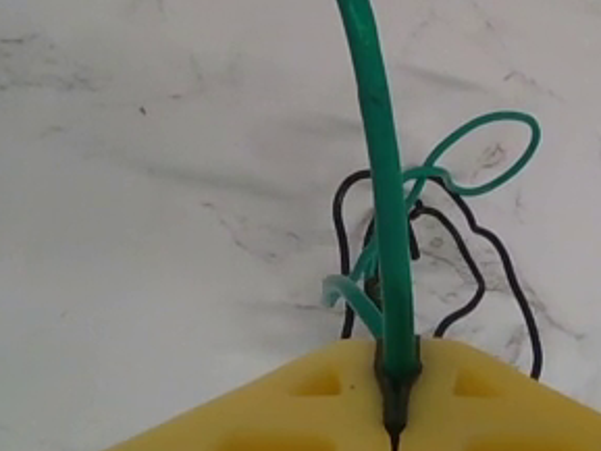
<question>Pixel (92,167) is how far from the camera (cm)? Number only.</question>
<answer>26</answer>
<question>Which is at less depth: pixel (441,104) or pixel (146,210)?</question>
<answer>pixel (146,210)</answer>
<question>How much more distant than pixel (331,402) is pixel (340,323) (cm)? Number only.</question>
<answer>20</answer>
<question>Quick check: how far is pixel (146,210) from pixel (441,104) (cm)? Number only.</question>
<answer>12</answer>
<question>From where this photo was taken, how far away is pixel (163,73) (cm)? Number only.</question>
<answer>27</answer>
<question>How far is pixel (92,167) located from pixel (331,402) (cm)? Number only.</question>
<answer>20</answer>
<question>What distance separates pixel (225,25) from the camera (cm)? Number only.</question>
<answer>28</answer>
